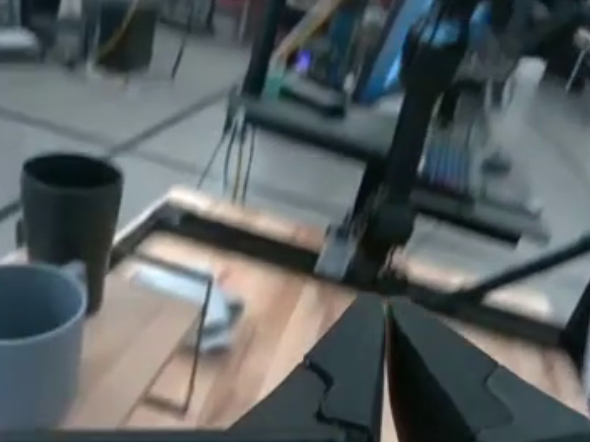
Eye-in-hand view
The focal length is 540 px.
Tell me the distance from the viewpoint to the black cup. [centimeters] 42.3 centimetres
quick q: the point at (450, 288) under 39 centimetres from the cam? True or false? false
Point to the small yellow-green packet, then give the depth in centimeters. not in frame
